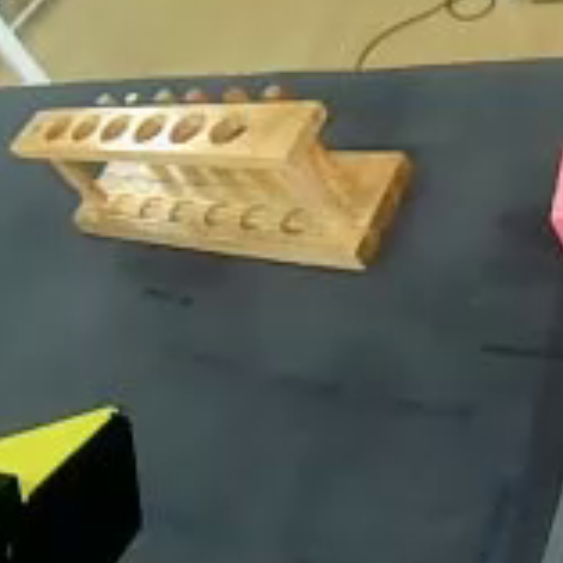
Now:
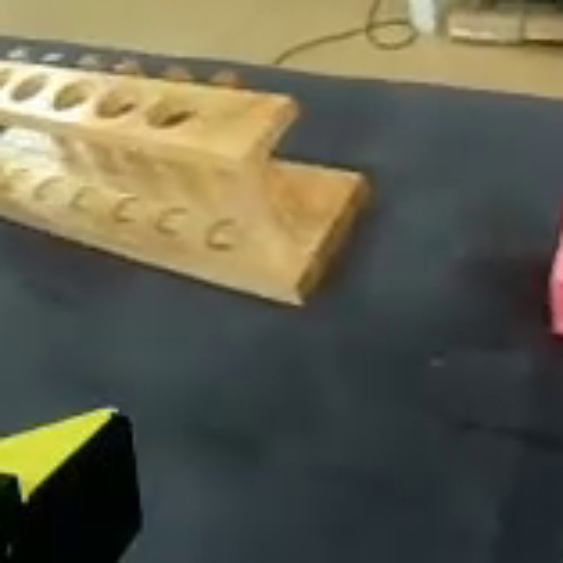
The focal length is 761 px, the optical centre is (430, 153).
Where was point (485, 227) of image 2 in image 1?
[511, 181]
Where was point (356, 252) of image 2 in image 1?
[407, 219]
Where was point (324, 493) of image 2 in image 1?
[390, 419]
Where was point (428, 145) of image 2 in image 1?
[460, 117]
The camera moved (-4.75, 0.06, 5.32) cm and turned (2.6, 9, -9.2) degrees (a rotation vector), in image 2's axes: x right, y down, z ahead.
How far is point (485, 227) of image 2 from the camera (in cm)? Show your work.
Same point in image 1: (511, 181)
Lens distortion: small
With the camera's turn undone = (511, 181) rotated by (-2.6, -9, 9.2) degrees = (383, 218)
Parallax in x = 383 - 485 = -102 px
Pixels from centre = 383 - 430 = -47 px
Depth = (focal length × move right - pixels from centre × move ahead) / parallax = (761 × (-4.75) - (-47) × 5.32) / (-102) = (-3614.75 - (-250.04)) / (-102) = -3364.71 / (-102) = 33.0 cm
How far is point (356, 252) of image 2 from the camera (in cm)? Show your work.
Same point in image 1: (407, 219)
Lens distortion: small
With the camera's turn undone = (407, 219) rotated by (-2.6, -9, 9.2) degrees = (272, 241)
Parallax in x = 272 - 356 = -84 px
Pixels from centre = 272 - 430 = -158 px
Depth = (focal length × move right - pixels from centre × move ahead) / parallax = (761 × (-4.75) - (-158) × 5.32) / (-84) = (-3614.75 - (-840.56)) / (-84) = -2774.19 / (-84) = 33.0 cm
